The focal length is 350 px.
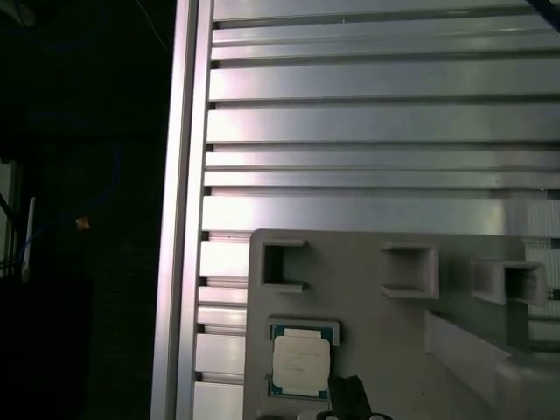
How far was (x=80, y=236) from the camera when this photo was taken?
3.854 ft

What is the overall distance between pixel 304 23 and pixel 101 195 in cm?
109.3

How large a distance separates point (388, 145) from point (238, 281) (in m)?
0.17

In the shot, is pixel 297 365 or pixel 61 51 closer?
pixel 297 365

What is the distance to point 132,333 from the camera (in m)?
1.12

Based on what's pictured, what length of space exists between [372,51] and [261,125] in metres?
0.12

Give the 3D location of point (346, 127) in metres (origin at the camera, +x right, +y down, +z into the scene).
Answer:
(0.057, -0.075, 0.297)

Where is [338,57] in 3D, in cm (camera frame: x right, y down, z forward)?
(5.1, -13.9, 30.5)

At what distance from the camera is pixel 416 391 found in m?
0.26

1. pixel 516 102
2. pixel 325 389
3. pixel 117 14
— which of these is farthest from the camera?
pixel 117 14

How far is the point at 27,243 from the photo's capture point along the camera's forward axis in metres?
0.95

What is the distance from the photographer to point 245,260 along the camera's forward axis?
11.65 inches

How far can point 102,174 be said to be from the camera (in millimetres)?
1199

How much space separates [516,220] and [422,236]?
7.6 centimetres

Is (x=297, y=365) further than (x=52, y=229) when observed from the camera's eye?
No

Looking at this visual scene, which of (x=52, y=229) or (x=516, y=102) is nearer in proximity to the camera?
(x=516, y=102)

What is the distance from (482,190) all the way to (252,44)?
0.24m

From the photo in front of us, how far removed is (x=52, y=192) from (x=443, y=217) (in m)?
1.31

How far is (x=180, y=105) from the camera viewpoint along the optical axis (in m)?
0.32

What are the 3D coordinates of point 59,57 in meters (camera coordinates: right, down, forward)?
(-0.845, -0.601, 1.310)

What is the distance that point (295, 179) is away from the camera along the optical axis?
0.980 ft

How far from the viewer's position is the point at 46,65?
1.31 meters

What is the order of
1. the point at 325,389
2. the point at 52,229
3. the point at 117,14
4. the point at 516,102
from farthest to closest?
1. the point at 117,14
2. the point at 52,229
3. the point at 516,102
4. the point at 325,389
